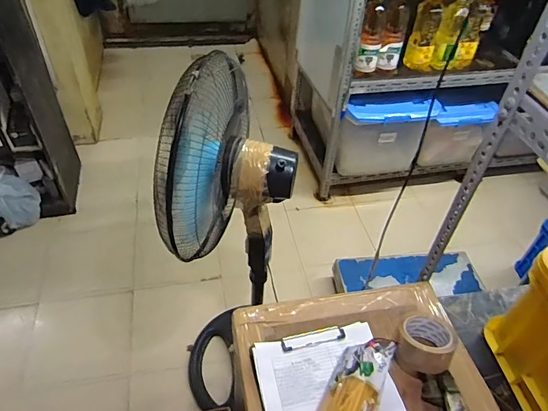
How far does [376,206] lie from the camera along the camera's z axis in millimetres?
2476

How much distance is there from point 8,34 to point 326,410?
1.823m

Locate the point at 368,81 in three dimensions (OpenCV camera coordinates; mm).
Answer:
(452, -589, 1954)

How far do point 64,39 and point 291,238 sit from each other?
5.634 feet

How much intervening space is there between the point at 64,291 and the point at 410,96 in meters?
1.959

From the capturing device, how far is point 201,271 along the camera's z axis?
77.31 inches

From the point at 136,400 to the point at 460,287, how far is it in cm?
144.8

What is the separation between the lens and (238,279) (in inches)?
78.27

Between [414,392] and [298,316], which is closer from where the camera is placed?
[414,392]

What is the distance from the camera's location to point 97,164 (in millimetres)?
2523

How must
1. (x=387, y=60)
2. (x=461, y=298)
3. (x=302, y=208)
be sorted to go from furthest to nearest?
(x=302, y=208) > (x=387, y=60) > (x=461, y=298)

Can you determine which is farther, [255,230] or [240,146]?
[255,230]

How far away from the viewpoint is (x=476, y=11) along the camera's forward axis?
194.0cm

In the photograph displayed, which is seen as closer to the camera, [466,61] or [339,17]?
[339,17]

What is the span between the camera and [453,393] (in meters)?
0.686

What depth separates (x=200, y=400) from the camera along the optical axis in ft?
5.176

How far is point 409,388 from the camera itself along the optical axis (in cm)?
71.0

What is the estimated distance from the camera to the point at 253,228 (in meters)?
1.043

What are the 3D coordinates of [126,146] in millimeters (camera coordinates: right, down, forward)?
(-949, -377, 2639)

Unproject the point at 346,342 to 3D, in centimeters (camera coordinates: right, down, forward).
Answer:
(13.4, 25.4, 75.2)

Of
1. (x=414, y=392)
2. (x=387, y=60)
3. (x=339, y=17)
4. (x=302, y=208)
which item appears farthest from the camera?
(x=302, y=208)

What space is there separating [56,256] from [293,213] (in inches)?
50.12

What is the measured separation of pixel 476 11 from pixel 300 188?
1339 millimetres
